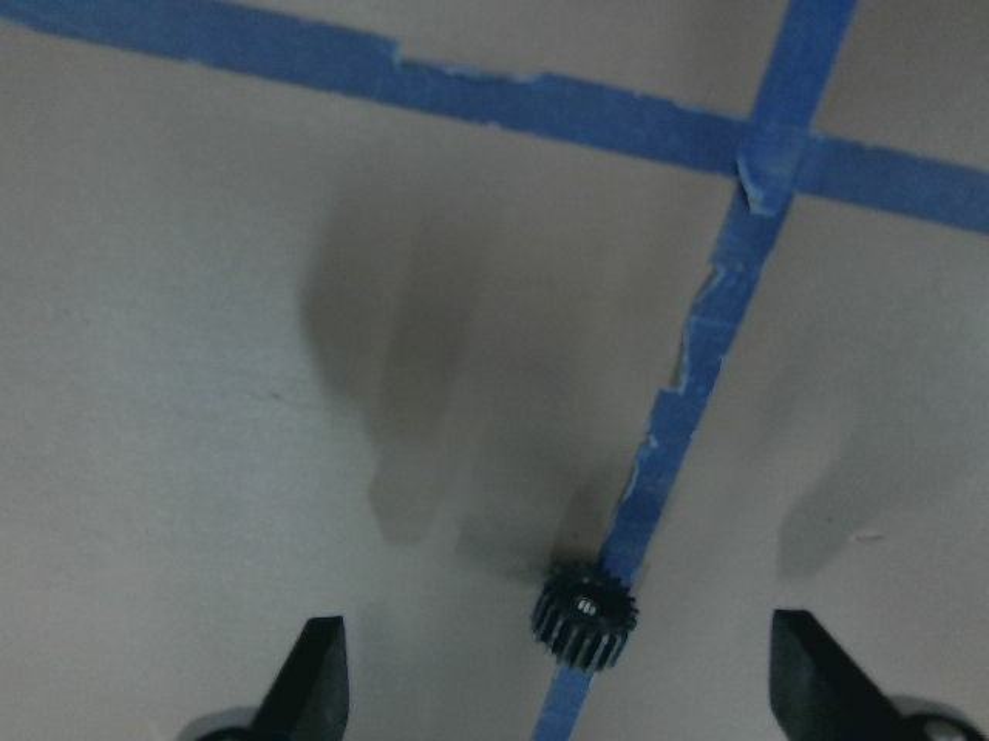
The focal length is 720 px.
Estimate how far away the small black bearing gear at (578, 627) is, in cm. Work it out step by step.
Physical size ≈ 2.2 cm
Edges: (560, 663), (606, 572)
Size in the image = sqrt((606 - 560)^2 + (663 - 572)^2) = 102 px
Distance from the camera = focal length * physical size / size in the image = 720 * 2.2 / 102 = 15.5 cm
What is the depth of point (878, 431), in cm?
14.7
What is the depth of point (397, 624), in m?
0.177
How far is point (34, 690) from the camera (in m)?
0.193
